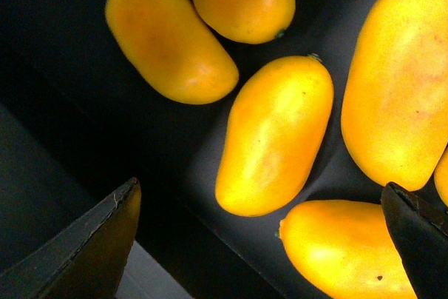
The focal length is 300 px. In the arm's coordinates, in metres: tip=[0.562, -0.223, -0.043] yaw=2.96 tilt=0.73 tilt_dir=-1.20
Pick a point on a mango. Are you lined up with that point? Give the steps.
Mango: at (275, 135)
Where the gripper would land if lowered vertically: (319, 170)
Gap right in the picture ≈ -0.018 m
Gap up in the picture ≈ 0.022 m
Picture right, in the arm's axes = (cos(yaw), sin(yaw)) = (cos(2.96), sin(2.96)) = (-0.984, 0.181)
Picture up, in the arm's axes = (-sin(yaw), cos(yaw)) = (-0.181, -0.984)
Move = gap right × picture right + gap up × picture up = -0.018 × (-0.984, 0.181) + 0.022 × (-0.181, -0.984) = (0.014, -0.025) m
Target = tip + move = (0.562, -0.223) + (0.014, -0.025) = (0.576, -0.248) m
Length of the move = √(0.014² + (-0.025)²) = 0.029 m
Lined up (within 0.02 m)? 0.029 ≥ 0.02, so no
